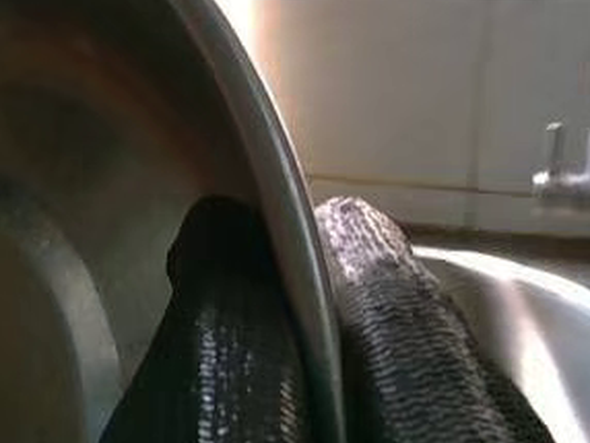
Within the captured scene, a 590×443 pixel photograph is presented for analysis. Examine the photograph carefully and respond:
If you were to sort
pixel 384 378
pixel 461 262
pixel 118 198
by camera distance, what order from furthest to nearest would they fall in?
pixel 461 262 > pixel 118 198 > pixel 384 378

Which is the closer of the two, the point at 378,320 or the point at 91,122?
the point at 378,320

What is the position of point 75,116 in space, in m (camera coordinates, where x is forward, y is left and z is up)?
(0.135, 0.036, 0.017)

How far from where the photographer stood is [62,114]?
0.448ft

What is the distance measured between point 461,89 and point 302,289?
0.605m

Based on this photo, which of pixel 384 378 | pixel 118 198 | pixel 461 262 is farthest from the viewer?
pixel 461 262

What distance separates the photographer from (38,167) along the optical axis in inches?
5.49

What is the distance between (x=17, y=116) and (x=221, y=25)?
0.241 ft

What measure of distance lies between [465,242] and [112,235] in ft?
1.797

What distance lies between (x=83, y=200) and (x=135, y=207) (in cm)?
1.2

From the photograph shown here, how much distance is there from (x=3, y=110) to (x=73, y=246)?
0.029 metres

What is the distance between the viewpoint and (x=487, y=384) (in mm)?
66

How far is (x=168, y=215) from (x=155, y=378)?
0.201ft

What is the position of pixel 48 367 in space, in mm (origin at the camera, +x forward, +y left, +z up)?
(128, 38, -22)

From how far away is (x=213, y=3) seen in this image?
0.082 metres

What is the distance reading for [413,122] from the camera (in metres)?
0.668

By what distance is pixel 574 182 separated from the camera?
1.808 feet

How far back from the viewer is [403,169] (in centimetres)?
67.9

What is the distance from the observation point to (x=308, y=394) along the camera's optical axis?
6.9cm

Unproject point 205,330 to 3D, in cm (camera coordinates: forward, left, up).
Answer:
(6.8, 0.7, -0.9)

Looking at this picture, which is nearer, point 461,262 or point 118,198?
point 118,198

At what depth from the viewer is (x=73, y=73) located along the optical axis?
5.27 inches

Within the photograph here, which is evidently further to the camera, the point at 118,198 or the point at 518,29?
the point at 518,29
